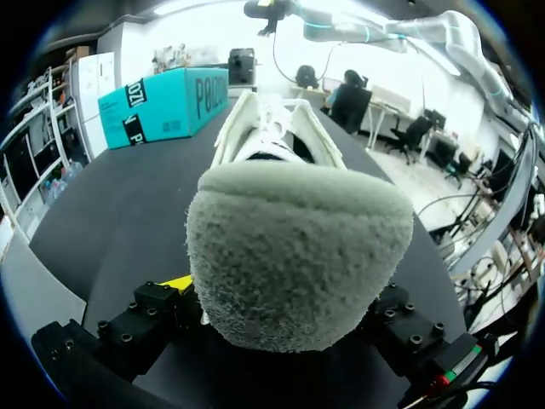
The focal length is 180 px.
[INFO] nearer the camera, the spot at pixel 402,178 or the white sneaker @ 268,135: The white sneaker @ 268,135
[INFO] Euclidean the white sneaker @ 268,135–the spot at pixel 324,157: 4.2 centimetres
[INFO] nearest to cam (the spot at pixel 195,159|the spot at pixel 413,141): The spot at pixel 195,159
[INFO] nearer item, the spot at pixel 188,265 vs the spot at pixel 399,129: The spot at pixel 188,265
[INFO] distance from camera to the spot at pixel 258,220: 4.4 centimetres
